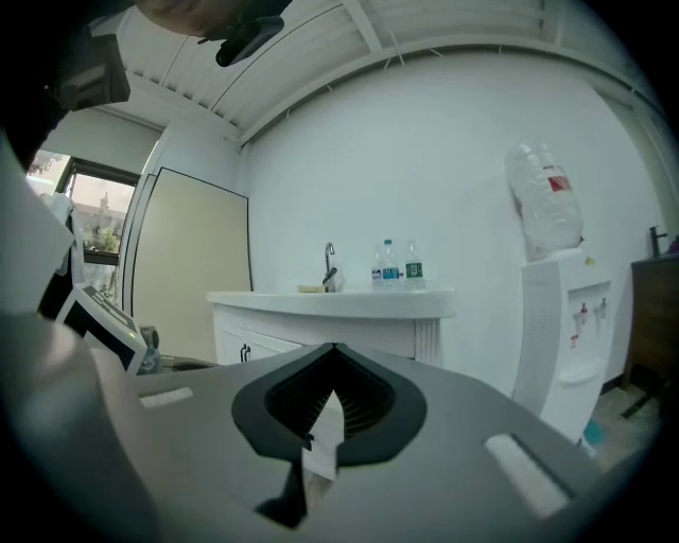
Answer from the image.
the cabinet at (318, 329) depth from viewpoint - 15.4 inches
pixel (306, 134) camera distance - 44.8 inches
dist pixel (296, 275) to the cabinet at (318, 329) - 27.4 inches
